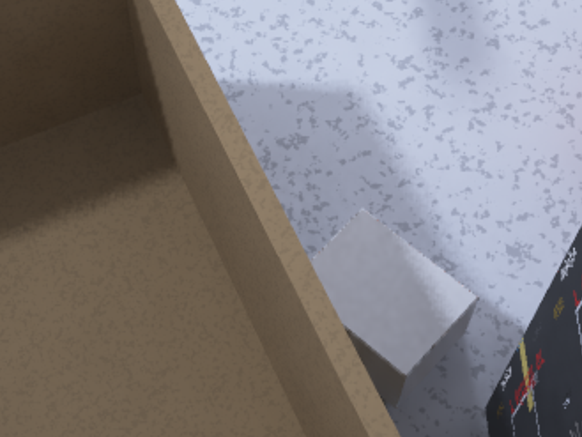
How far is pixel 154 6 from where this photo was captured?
464 millimetres

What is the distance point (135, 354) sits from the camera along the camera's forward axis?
1.718 feet

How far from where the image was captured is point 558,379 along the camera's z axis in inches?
15.75

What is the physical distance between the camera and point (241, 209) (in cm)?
45.0

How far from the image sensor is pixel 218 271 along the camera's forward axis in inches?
21.35

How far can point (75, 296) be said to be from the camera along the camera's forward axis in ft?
1.755

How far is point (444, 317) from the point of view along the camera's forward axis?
495mm

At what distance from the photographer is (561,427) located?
398 mm

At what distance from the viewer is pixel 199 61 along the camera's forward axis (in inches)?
17.82
